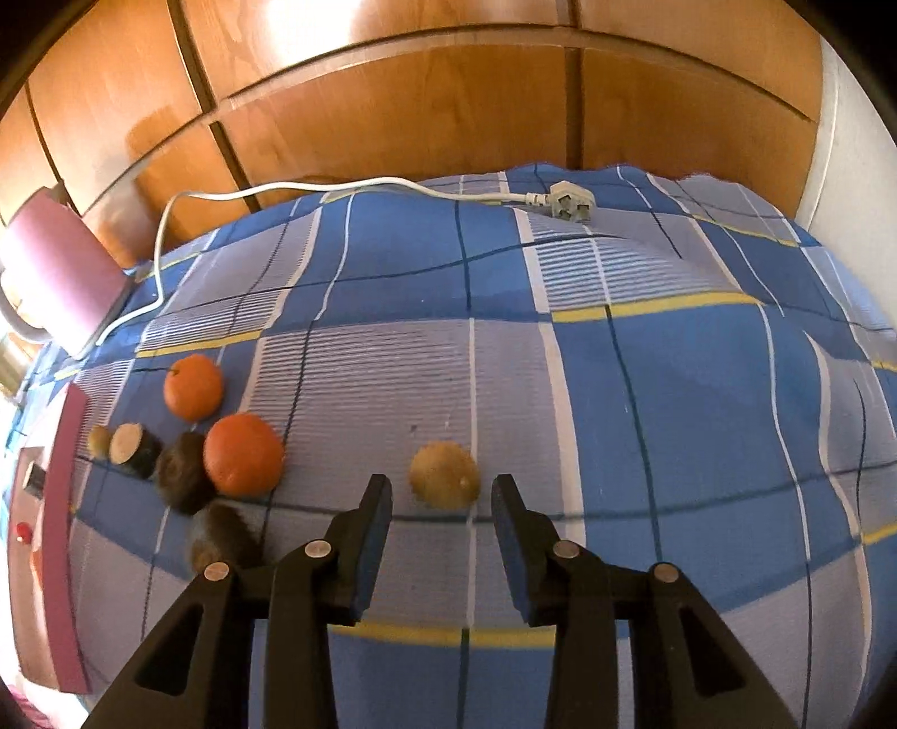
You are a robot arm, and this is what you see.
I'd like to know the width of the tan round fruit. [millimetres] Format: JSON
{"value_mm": 26}
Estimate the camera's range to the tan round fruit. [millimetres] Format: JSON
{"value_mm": 115}
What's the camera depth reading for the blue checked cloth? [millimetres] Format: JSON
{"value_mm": 142}
